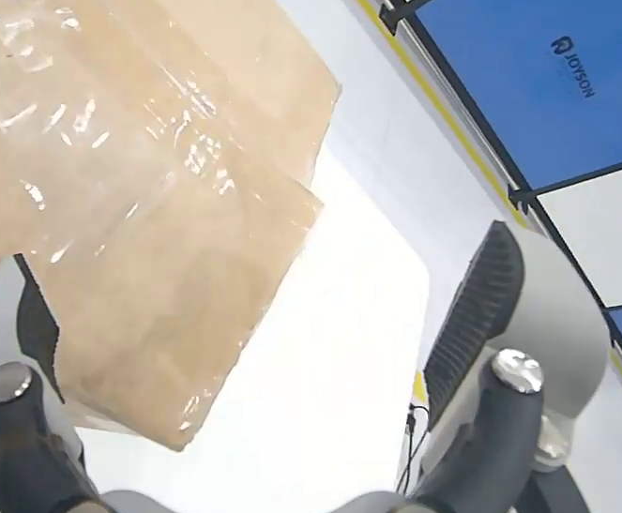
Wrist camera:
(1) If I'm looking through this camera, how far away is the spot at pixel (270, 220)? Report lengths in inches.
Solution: 8.2 inches
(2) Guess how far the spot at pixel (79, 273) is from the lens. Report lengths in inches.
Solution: 5.9 inches
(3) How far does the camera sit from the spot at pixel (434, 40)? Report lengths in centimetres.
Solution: 245.2 centimetres
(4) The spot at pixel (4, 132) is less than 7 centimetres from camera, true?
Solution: no
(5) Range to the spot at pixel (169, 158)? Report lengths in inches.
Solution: 7.0 inches
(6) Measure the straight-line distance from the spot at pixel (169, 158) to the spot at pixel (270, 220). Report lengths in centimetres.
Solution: 5.4 centimetres
